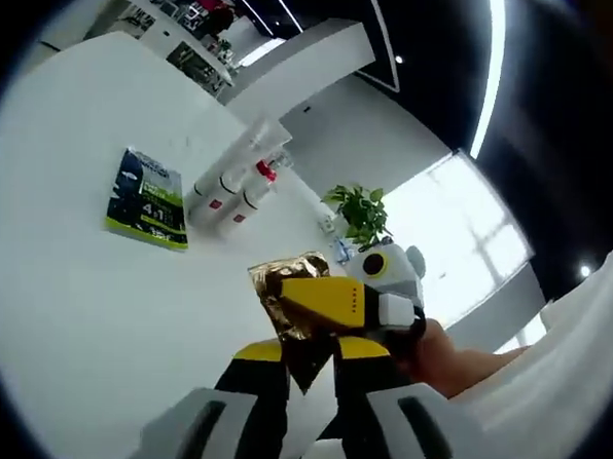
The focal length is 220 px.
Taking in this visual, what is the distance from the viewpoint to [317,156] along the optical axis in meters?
3.027

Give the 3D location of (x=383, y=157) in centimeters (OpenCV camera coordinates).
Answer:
(101.6, -96.8, 266.5)

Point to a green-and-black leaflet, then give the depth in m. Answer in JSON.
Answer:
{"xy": [147, 199], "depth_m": 0.223}

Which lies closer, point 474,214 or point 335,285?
point 335,285

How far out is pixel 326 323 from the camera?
3.81 inches

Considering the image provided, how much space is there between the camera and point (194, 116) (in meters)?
0.512

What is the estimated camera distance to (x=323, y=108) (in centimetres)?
321.3

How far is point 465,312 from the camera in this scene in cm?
186.0

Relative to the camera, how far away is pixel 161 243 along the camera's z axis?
0.219m

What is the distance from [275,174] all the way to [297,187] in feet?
2.964

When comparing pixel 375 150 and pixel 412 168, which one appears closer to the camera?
pixel 412 168

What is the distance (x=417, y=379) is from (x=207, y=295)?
0.253 m

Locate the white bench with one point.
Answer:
[73, 287]

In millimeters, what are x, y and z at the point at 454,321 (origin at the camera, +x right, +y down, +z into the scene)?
(1682, 1035, 1888)

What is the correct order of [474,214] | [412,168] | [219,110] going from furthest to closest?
[412,168] → [474,214] → [219,110]

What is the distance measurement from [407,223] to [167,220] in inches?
101.00

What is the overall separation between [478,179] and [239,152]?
3028mm

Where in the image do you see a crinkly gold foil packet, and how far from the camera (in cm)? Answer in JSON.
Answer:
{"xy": [273, 277], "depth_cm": 9.2}

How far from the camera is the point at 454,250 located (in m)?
2.094

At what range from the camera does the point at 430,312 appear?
80.07 inches
